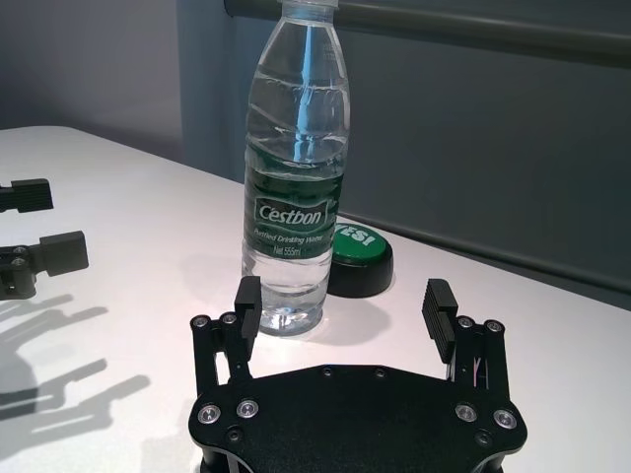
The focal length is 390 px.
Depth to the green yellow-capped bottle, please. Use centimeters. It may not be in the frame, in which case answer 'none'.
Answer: none
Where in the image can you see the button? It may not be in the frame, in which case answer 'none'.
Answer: x=359, y=257
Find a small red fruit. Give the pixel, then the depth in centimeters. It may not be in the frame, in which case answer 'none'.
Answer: none
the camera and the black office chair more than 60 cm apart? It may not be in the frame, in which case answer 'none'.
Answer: none
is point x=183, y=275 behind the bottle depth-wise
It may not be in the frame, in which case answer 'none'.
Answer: Yes
